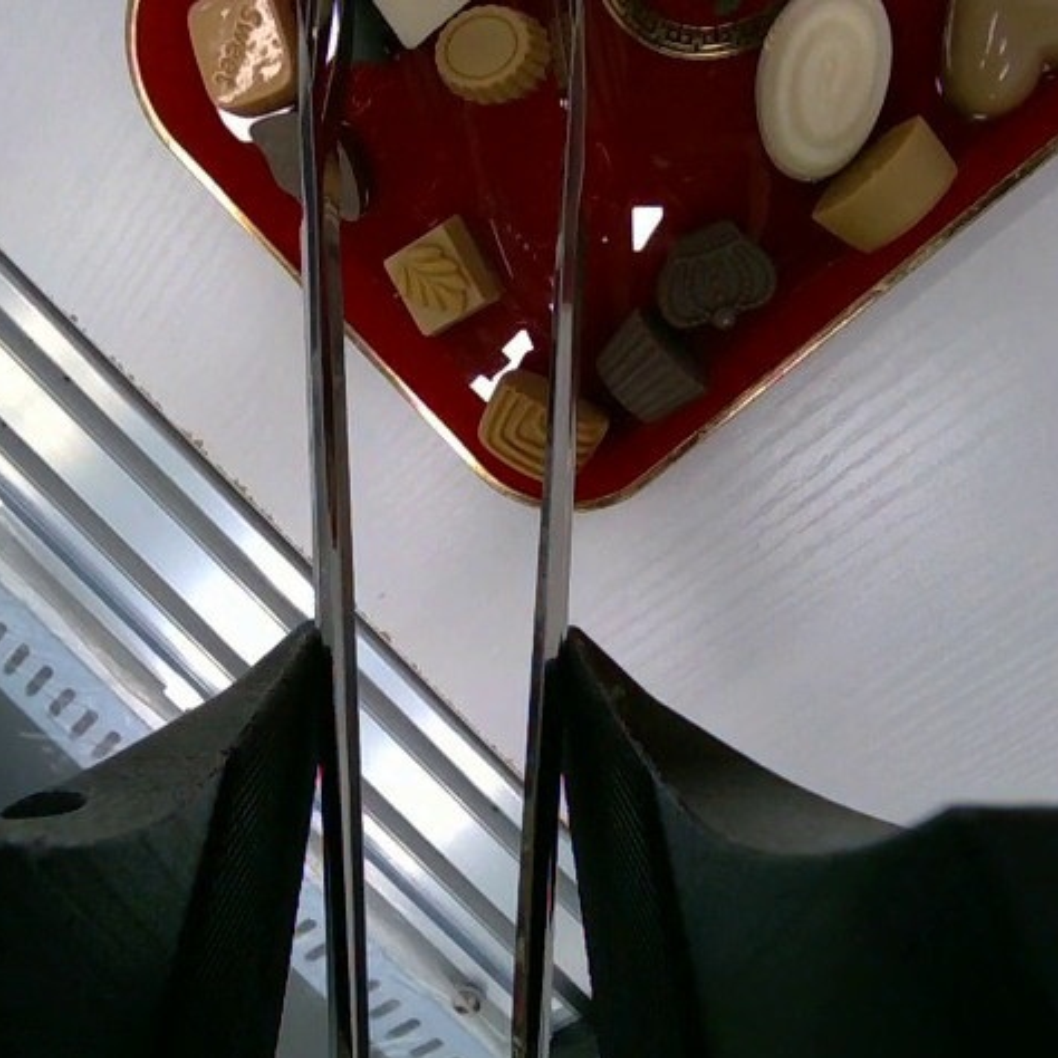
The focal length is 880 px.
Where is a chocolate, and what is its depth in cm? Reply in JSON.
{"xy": [717, 277], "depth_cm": 19.2}
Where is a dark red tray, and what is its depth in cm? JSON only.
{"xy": [672, 143], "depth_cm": 20.0}
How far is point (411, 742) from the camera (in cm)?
28.1
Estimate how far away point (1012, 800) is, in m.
0.24
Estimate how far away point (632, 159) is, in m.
0.20
